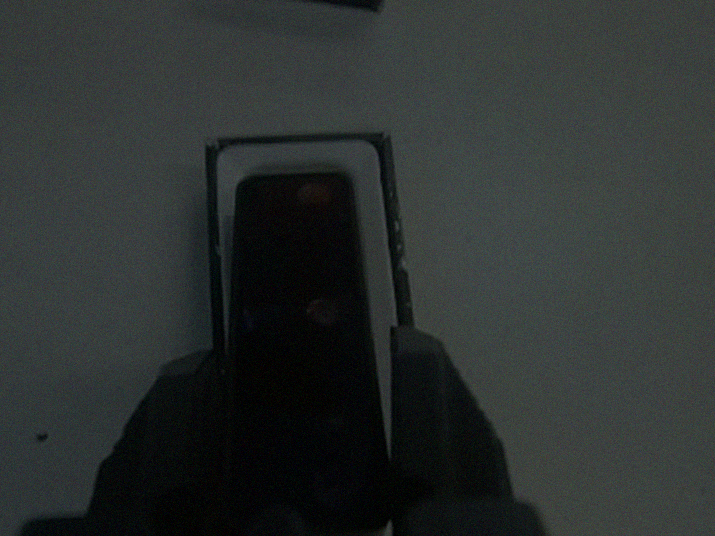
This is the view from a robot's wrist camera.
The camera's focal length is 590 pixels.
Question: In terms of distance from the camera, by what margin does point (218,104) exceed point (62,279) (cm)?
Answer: by 3.0 cm

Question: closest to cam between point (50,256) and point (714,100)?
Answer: The nearer one is point (50,256).

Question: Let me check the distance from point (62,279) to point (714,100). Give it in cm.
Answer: Looks like 21.6 cm.

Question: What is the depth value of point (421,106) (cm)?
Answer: Roughly 20.1 cm from the viewpoint.

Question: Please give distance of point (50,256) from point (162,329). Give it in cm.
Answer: They're about 3.8 cm apart.

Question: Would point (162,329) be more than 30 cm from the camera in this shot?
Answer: no

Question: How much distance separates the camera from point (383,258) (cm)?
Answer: About 15.4 cm.

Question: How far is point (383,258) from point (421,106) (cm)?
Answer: ~6.8 cm

